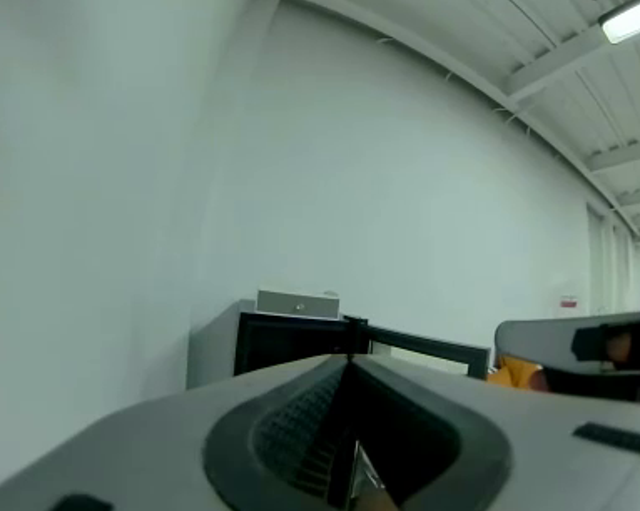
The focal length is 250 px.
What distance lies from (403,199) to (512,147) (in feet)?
4.547

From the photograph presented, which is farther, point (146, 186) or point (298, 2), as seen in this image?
point (298, 2)

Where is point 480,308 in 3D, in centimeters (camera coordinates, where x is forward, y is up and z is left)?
(145.2, -36.5, -103.1)

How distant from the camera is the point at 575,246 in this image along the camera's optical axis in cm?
201.9

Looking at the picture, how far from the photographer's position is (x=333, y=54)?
1161 millimetres

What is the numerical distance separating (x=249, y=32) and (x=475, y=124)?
5.374 feet

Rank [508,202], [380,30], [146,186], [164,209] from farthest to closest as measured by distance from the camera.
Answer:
[508,202]
[380,30]
[164,209]
[146,186]

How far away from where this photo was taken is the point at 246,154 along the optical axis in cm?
101.0

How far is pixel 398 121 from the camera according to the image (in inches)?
50.49

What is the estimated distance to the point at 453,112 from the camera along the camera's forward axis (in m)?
1.447

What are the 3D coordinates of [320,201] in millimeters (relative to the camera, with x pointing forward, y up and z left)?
(1121, 246, 2)

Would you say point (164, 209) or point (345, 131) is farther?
point (345, 131)

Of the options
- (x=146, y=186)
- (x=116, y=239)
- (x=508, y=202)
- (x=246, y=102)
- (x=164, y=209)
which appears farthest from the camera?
(x=508, y=202)

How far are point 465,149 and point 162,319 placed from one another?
193.6 centimetres

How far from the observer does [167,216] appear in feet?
2.864

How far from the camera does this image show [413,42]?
124.2 cm

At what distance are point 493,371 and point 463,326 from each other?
45.7cm

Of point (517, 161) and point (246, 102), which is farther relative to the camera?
point (517, 161)

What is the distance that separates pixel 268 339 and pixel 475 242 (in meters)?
1.394

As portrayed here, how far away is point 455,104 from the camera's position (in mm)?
1461

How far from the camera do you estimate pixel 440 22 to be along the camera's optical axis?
1160 mm

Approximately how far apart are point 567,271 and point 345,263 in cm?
251.5

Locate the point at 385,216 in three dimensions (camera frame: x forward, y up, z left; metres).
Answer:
(1.231, 0.197, -0.329)
